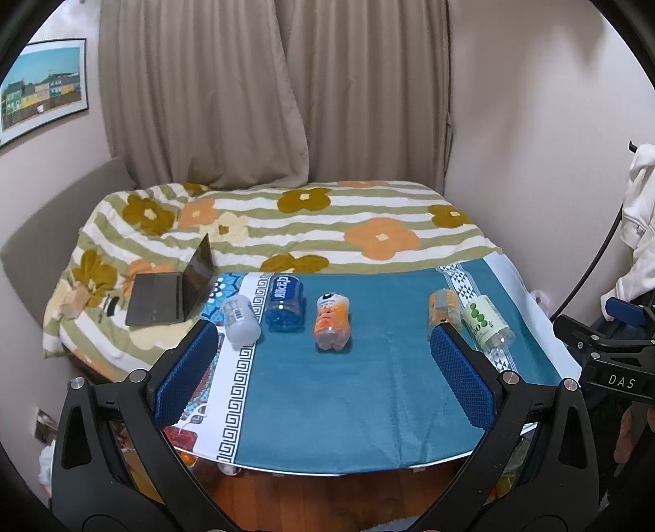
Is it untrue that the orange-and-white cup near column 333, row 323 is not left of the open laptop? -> no
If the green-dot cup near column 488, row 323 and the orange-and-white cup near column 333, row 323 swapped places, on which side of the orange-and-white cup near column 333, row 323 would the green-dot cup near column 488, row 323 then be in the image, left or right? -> left
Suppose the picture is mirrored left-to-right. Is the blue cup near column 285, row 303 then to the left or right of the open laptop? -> left
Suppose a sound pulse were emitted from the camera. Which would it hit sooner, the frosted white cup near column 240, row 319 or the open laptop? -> the frosted white cup
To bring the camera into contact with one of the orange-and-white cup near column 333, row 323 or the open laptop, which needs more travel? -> the open laptop
